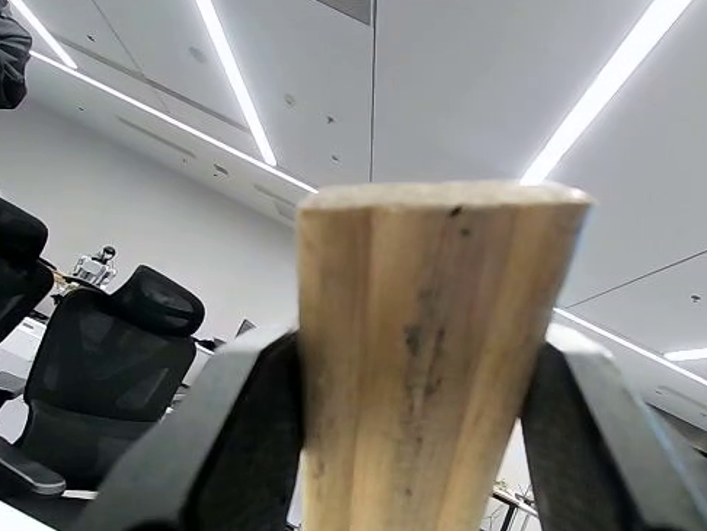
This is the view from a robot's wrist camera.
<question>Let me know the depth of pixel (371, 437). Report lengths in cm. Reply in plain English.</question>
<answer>Pixel (371, 437) has a depth from the camera of 8.0 cm.</answer>
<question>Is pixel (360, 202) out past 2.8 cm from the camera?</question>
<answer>Yes.</answer>
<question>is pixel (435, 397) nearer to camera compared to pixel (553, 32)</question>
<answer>Yes.</answer>
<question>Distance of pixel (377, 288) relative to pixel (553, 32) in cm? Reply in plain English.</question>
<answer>The vector from pixel (553, 32) to pixel (377, 288) has a length of 205.4 cm.</answer>
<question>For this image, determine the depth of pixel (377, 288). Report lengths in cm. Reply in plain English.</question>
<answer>The range from the camera to pixel (377, 288) is 6.9 cm.</answer>
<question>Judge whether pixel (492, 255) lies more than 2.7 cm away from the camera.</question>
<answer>Yes.</answer>
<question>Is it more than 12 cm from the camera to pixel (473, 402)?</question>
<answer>No.</answer>
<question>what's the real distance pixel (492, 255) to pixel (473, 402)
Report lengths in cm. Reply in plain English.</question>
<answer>Between pixel (492, 255) and pixel (473, 402), the distance is 2.8 cm.</answer>
